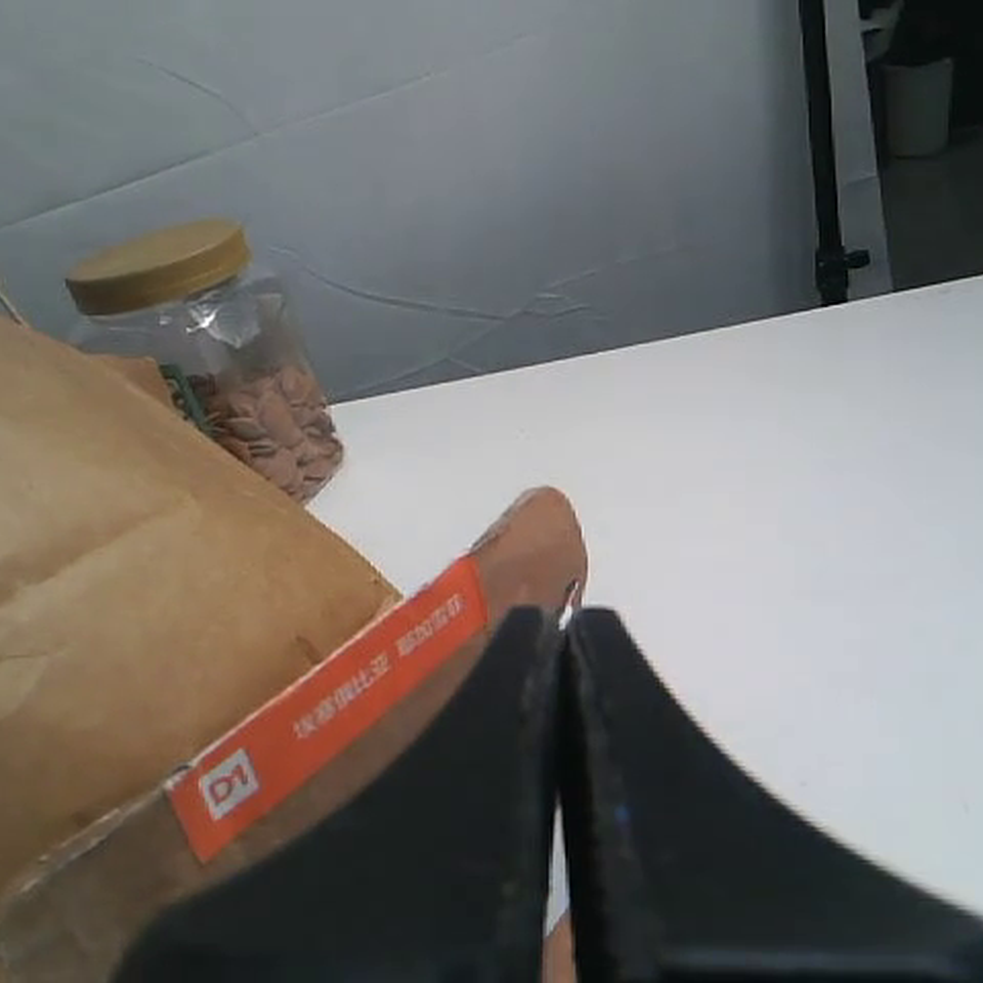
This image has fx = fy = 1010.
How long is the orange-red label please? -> 71 mm
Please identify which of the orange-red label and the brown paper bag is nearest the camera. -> The orange-red label
